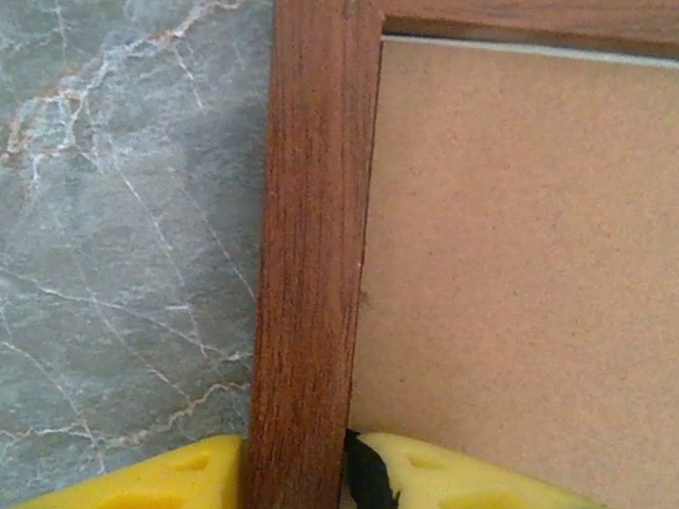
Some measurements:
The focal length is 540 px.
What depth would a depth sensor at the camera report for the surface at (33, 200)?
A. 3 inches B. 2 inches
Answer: A
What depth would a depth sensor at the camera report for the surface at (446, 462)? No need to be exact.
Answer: 3 inches
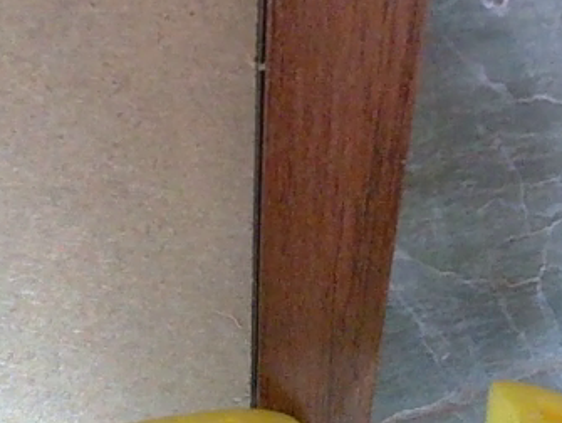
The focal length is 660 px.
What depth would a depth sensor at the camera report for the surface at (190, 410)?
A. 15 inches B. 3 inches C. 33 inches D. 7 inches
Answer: B
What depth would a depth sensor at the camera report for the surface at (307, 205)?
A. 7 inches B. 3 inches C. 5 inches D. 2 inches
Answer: B
